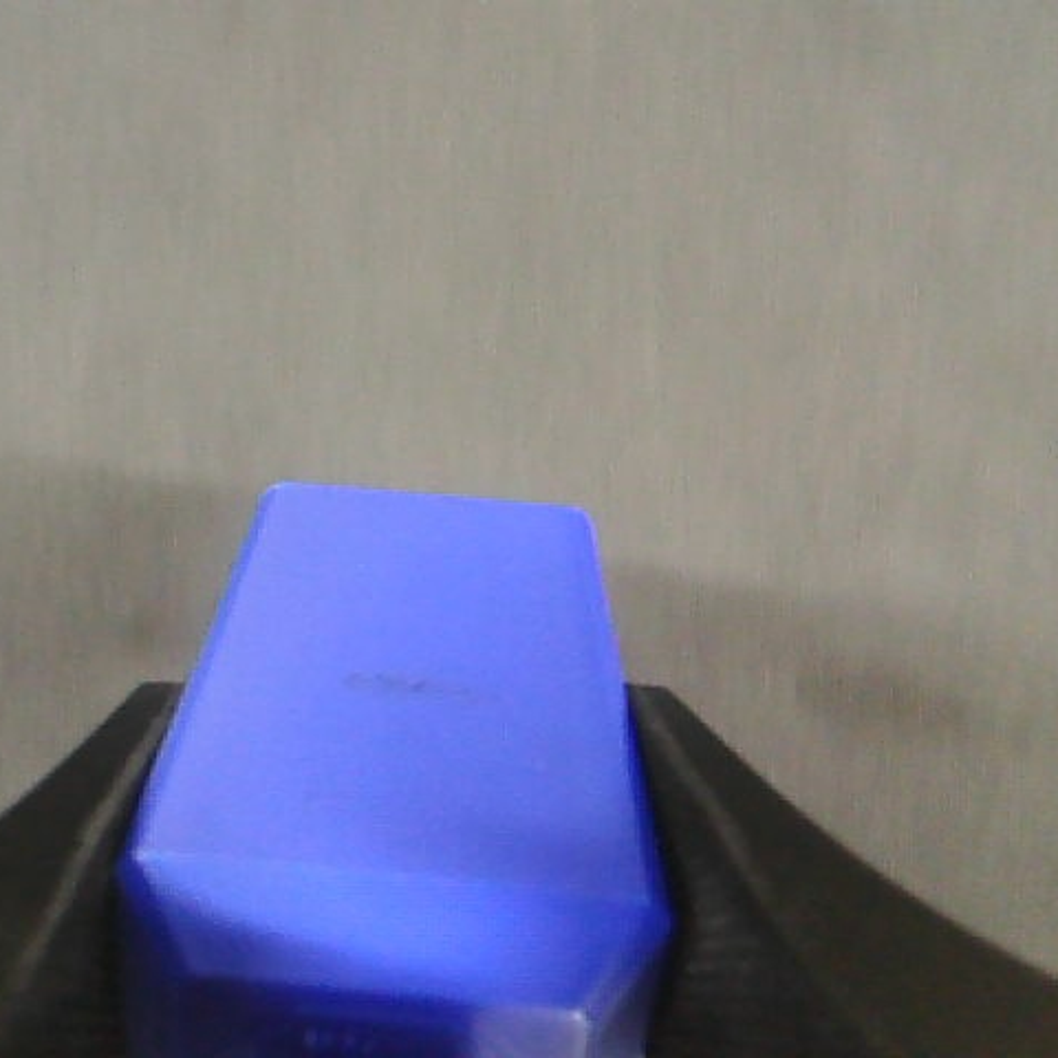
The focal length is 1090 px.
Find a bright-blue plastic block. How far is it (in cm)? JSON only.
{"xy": [391, 858], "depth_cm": 9.0}
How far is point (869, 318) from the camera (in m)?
0.24
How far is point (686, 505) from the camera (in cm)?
25.6
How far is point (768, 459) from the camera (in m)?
0.25
